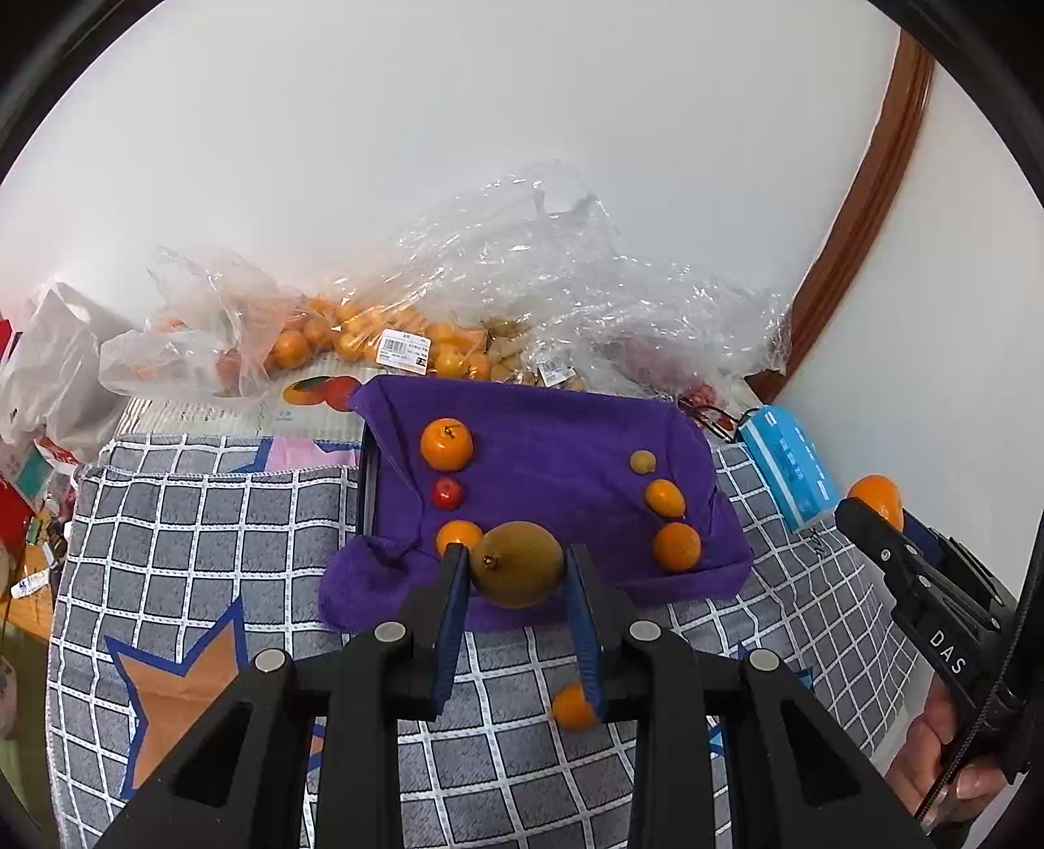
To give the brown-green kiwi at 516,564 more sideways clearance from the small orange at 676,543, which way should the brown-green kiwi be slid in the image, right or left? left
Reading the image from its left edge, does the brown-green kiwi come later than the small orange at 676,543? no
